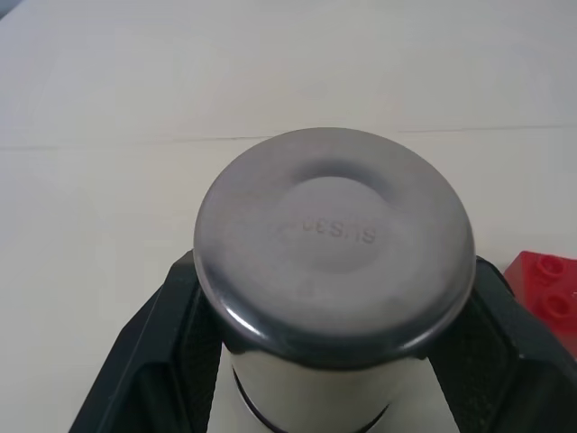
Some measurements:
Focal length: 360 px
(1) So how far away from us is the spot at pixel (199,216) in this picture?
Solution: 6.7 centimetres
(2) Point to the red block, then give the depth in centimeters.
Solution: (550,293), 11.5 centimetres
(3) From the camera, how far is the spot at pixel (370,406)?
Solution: 8.0 centimetres
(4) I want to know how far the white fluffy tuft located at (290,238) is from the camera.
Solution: not in this picture
